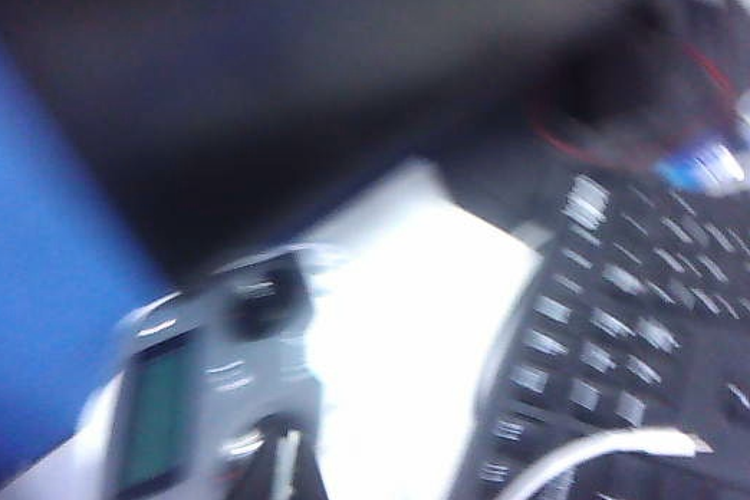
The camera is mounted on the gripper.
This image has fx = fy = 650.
Query: Please estimate how far the black keyboard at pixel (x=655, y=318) lies ahead of the gripper tips along its pointing axis. (Unit: cm) Number only.
Result: 16.3
Query: Left/right offset of the black keyboard with respect to the end effector in cm?
Result: 14.4 right
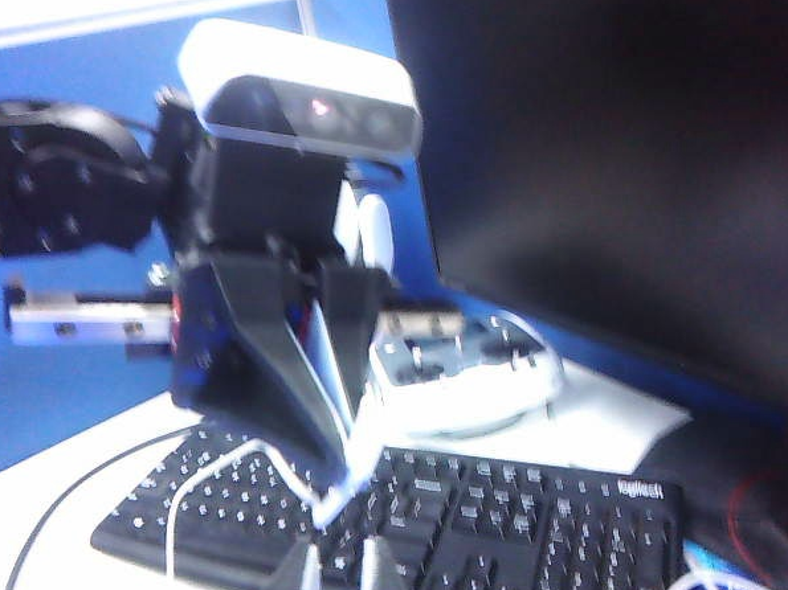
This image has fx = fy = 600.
Query: Please estimate how far the black keyboard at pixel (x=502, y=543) lies ahead of the gripper tips along its pointing axis. (Unit: cm) Number only.
Result: 20.0
Query: Left/right offset of the black keyboard with respect to the end effector in cm?
Result: 7.5 right
